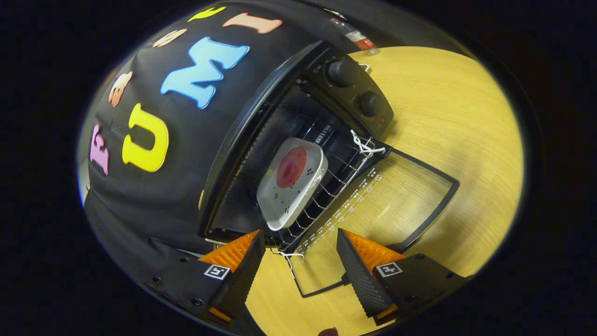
Q: I'm trying to figure out if the lowered door at column 373, row 200 or pixel column 231, row 256 is closer to the camera. Which?
A: pixel column 231, row 256
Q: Find the distance between pixel column 197, row 157 and the camera. Answer in cm.
A: 53.1
Q: From the camera's point of view, is pixel column 255, row 209 or pixel column 336, row 223 farther away?
A: pixel column 255, row 209
